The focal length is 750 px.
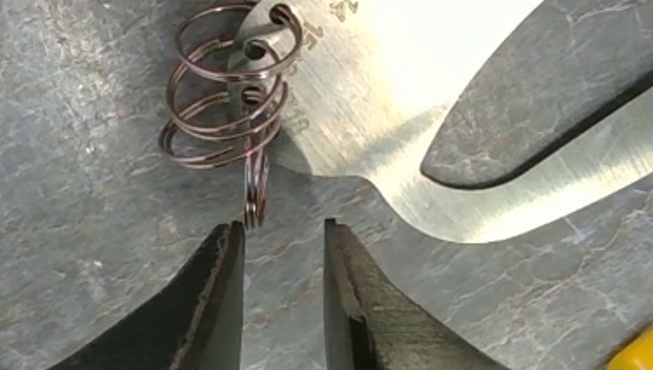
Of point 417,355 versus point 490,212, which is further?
point 490,212

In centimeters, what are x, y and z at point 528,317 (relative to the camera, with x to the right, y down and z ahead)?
(4.8, 3.1, 18.3)

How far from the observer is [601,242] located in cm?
17.7

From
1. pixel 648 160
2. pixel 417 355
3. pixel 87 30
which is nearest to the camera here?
pixel 417 355

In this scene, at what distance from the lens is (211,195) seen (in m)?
0.16

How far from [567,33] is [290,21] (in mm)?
58

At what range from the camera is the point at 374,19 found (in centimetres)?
14.5

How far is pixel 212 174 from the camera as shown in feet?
0.52

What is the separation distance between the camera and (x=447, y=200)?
0.544 ft

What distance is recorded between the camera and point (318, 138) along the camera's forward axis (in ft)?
0.51

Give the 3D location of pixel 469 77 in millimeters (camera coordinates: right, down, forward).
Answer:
(29, -22, 154)

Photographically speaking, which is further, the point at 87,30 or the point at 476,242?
the point at 476,242

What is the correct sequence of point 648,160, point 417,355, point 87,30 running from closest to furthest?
point 417,355 → point 87,30 → point 648,160

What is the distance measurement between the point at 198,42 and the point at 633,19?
89 mm

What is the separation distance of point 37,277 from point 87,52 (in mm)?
52

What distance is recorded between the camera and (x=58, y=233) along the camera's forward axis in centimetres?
15.8

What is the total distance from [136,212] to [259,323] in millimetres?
39

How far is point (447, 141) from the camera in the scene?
16.1cm

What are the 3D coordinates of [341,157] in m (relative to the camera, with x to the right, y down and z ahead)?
(0.003, -0.006, 0.158)

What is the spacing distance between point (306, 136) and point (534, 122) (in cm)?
4.9

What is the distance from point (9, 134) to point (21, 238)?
2.4cm

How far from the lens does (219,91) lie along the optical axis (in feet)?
0.49
